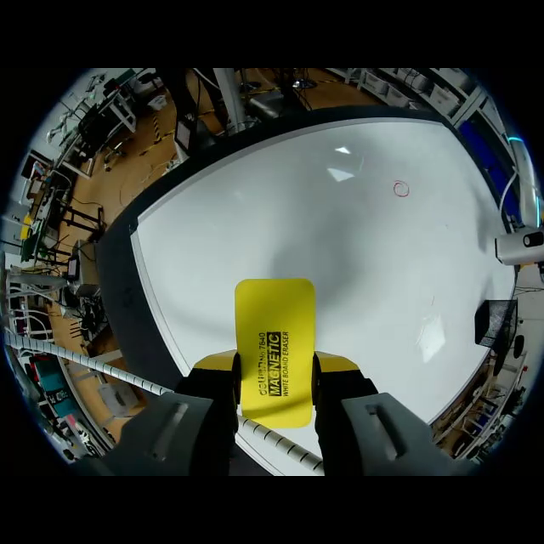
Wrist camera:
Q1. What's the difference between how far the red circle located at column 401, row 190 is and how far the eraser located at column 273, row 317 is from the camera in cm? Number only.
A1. 9.8

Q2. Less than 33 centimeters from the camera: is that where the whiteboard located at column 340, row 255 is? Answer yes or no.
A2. Yes

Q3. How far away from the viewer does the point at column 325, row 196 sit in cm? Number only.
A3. 19.6

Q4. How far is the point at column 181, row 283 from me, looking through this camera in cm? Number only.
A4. 19.7

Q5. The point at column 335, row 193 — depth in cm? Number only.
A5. 19.6

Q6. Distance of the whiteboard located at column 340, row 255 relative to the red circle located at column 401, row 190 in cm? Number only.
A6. 15.2

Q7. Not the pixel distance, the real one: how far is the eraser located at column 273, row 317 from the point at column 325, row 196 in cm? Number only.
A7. 16.7

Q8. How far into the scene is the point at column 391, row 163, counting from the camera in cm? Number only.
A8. 19.6

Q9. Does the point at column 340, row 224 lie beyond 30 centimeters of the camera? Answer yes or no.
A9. No

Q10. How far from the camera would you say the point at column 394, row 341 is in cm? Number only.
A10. 17.8

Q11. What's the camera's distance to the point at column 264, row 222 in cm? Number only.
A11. 19.7

